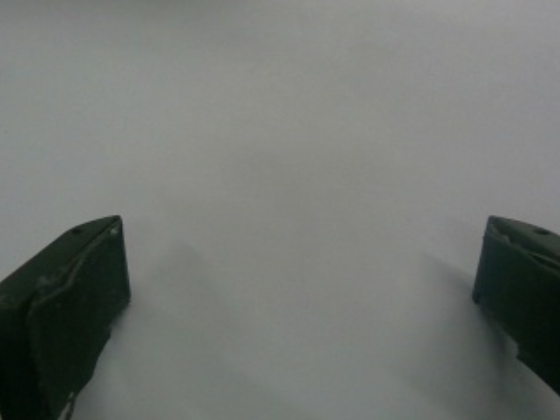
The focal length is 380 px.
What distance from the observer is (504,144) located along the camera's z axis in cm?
15.8

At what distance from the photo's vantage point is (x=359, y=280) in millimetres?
125

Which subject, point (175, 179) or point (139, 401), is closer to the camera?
point (139, 401)

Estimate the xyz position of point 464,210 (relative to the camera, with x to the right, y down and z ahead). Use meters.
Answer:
(0.068, 0.000, 0.142)

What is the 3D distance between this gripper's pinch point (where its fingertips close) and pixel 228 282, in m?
0.03

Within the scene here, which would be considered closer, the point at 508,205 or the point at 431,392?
the point at 431,392

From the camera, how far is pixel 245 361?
10.8 cm

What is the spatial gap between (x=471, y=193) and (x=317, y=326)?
0.08m

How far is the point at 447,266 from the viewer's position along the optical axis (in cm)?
12.8

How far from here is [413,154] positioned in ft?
0.51

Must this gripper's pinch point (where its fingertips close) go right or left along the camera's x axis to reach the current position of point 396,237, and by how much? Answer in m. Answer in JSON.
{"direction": "right", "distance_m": 0.036}

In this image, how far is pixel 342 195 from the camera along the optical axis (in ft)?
0.47

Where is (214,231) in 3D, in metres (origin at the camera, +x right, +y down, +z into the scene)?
(-0.023, 0.008, 0.132)

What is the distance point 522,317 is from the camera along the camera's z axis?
8.4 centimetres

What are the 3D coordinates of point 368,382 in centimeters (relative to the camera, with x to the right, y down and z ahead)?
(2.5, 4.9, 10.9)

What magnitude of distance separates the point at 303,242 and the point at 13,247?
0.322ft

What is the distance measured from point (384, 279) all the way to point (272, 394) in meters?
0.05

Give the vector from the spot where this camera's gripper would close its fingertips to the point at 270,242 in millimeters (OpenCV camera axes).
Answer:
(-8, 3, 19)

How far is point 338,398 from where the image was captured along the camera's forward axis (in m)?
0.11

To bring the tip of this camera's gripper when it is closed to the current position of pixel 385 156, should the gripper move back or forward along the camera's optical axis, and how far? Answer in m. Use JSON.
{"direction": "forward", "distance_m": 0.041}

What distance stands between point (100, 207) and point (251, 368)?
7.8cm

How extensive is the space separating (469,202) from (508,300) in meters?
0.06

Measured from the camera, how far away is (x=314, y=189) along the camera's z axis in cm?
14.4

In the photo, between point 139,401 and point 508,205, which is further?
point 508,205
